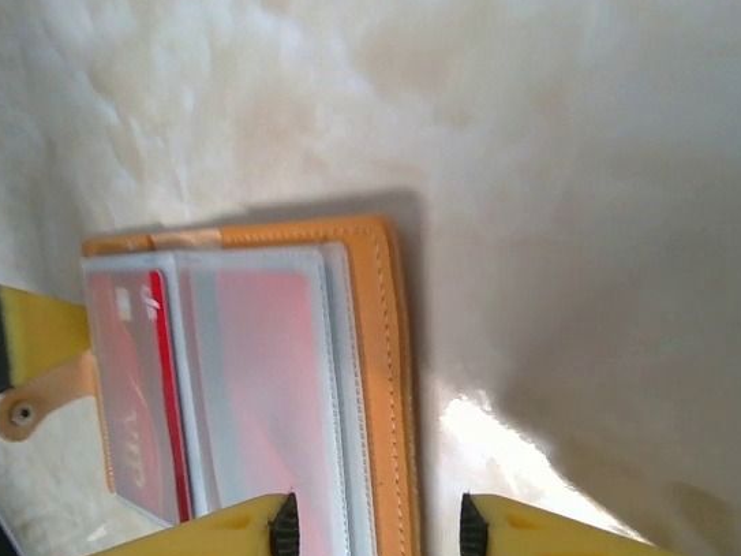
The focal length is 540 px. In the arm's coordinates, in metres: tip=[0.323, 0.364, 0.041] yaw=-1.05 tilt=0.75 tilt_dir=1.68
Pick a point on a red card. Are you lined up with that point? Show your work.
Red card: at (126, 301)
Going straight down, the gripper lands at: (465, 465)
Offset right in the image ≈ -0.121 m
Offset up in the image ≈ 0.026 m
Image right, in the arm's axes = (cos(yaw), sin(yaw)) = (cos(-1.05), sin(-1.05)) = (0.498, -0.867)
Image up, in the arm's axes = (-sin(yaw), cos(yaw)) = (0.867, 0.498)
Move = offset right · image right + offset up · image up = -0.121 · (0.498, -0.867) + 0.026 · (0.867, 0.498) = (-0.038, 0.118) m
Goal = tip + move = (0.323, 0.364) + (-0.038, 0.118) = (0.285, 0.482) m
Length of the move = √((-0.038)² + 0.118²) = 0.124 m
Lined up (within 0.02 m)? 0.124 ≥ 0.02, so no
